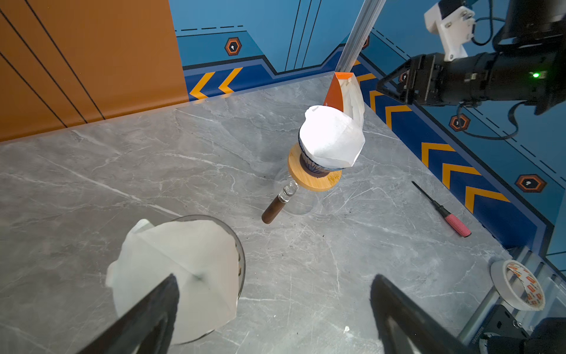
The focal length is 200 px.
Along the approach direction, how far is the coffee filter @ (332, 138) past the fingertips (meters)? 0.233 m.
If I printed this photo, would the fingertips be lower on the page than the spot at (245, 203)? Yes.
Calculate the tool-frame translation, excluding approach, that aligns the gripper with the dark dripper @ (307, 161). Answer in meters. Shift 0.052 m right and 0.035 m down.
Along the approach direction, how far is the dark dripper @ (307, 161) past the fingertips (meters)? 0.220 m.
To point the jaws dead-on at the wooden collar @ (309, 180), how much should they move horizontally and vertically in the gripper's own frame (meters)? You'd move 0.059 m right and 0.074 m down.
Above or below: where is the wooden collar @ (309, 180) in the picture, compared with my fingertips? The wooden collar @ (309, 180) appears above the fingertips in the picture.
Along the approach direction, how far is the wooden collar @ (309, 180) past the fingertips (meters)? 0.232 m.
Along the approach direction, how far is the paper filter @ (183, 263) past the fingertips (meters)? 0.064 m.
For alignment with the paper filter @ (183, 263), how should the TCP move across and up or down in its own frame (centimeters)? You'd move 8.1 cm left and 6.0 cm down.
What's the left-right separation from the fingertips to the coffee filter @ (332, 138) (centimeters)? 9.1 cm right, more or less.
